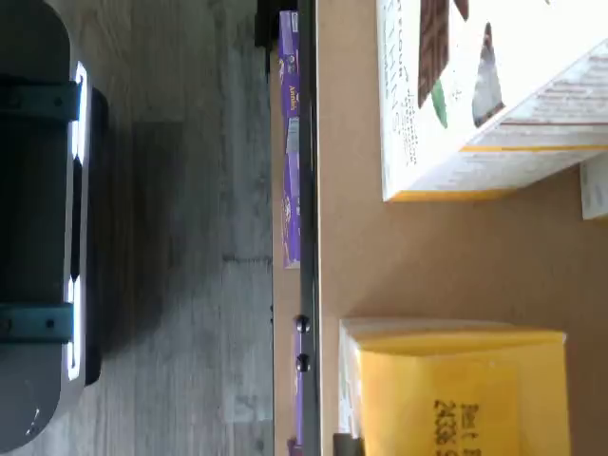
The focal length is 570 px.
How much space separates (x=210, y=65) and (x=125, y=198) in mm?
276

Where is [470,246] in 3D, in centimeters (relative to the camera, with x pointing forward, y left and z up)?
(26.5, -7.3, -0.4)

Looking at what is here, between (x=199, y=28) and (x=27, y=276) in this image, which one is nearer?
(x=27, y=276)

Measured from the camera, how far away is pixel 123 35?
1001mm

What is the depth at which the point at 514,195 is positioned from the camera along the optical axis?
26.9 centimetres

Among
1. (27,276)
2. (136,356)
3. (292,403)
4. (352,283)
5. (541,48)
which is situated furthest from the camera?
(136,356)

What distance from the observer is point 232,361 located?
3.134 ft

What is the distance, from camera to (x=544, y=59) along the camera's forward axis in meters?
0.116

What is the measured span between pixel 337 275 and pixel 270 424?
0.755 meters

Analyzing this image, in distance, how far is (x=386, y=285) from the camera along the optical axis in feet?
0.851

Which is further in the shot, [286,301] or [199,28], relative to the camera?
[199,28]

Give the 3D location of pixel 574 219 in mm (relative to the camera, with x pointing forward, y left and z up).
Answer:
(271, -123, 9)

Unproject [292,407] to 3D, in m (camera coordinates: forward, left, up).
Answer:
(0.881, 0.031, -0.259)

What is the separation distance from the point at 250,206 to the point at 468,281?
0.751m

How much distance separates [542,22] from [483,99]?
31mm

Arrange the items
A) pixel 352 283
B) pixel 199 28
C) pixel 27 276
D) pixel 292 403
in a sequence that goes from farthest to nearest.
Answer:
pixel 199 28
pixel 292 403
pixel 27 276
pixel 352 283

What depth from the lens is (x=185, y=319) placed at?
3.136 feet

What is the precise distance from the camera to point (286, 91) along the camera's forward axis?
2.436 feet

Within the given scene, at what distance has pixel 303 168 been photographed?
1.020 feet

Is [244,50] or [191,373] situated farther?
[244,50]

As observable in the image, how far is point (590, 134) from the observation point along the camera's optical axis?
15.8 cm

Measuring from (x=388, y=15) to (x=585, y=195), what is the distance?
124 millimetres

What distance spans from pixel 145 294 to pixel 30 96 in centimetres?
41.8
